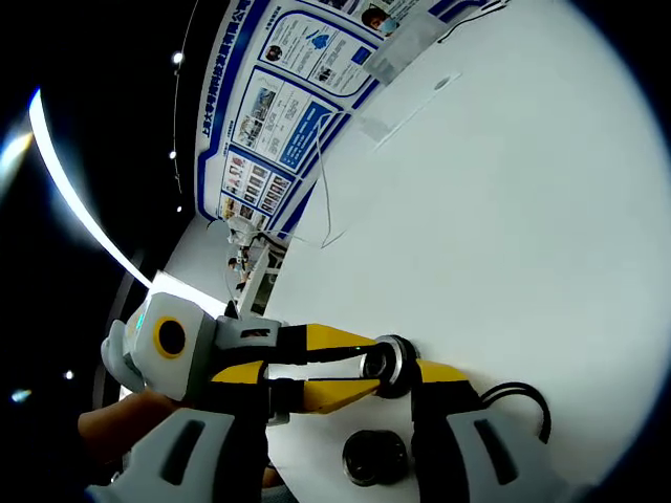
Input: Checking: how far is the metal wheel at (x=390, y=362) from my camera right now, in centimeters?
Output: Looks like 12.5cm.
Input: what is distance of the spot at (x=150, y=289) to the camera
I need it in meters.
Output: Maybe 2.940m.
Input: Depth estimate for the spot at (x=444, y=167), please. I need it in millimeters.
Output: Somewhere near 195mm.
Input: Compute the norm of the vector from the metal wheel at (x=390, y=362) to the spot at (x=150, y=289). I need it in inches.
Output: About 178.0in.
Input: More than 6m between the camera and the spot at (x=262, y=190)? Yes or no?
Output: no
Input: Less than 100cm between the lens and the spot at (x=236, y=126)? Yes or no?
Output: no
